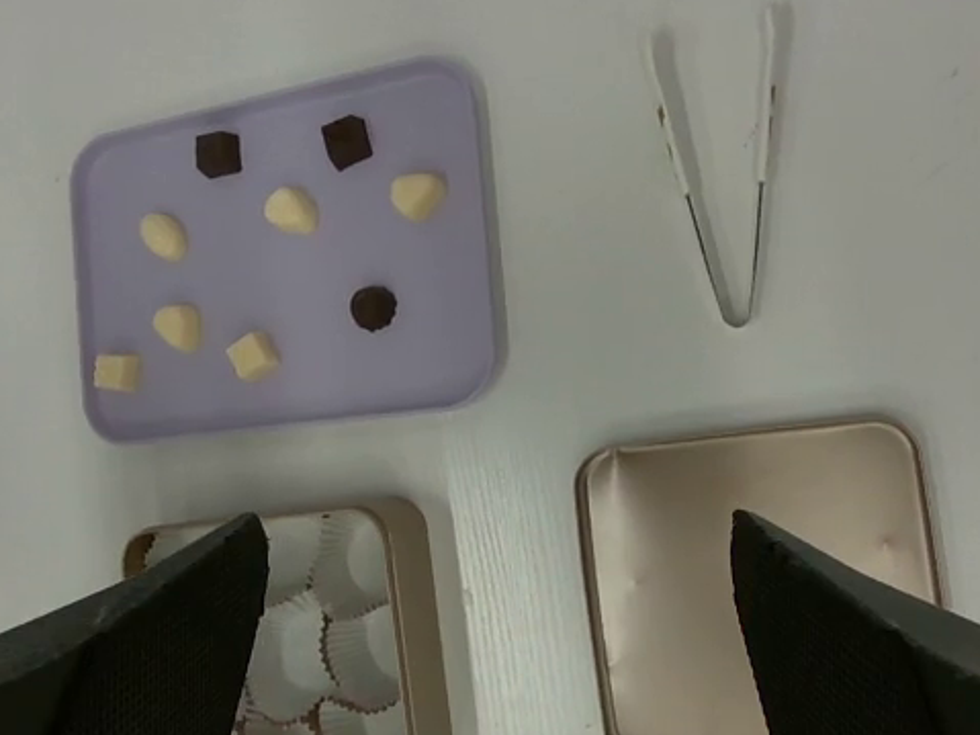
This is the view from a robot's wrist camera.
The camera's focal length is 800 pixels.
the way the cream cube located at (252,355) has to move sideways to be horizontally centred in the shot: right.
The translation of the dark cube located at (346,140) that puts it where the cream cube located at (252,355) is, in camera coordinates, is 63 mm to the left, 137 mm down and 9 mm forward.
